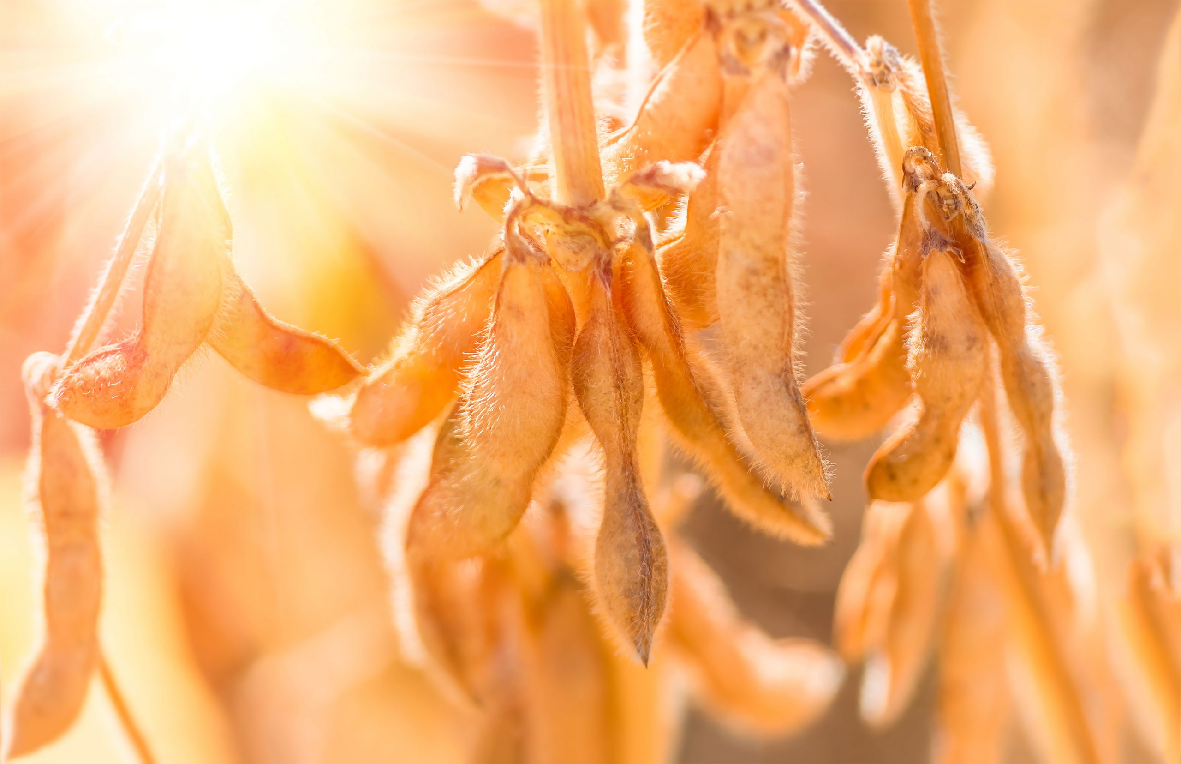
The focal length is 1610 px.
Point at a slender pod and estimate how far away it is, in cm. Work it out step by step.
Location: (763, 283)
Edges: (742, 77), (784, 485)
Apparent size = √((784 − 742)² + (485 − 77)²) = 410 px
Real size ≈ 4.4 cm
Depth = focal length × real size ÷ apparent size = 1610 × 4.4 ÷ 410 = 17.3 cm
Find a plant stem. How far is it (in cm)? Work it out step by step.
Location: (115, 271)
Edges: (68, 365), (159, 165)
Apparent size = √((159 − 68)² + (365 − 165)²) = 220 px
Real size ≈ 2.5 cm
Depth = focal length × real size ÷ apparent size = 1610 × 2.5 ÷ 220 = 18.3 cm
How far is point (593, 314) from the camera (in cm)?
17.9
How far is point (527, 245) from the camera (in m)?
0.18
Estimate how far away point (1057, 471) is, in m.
0.19
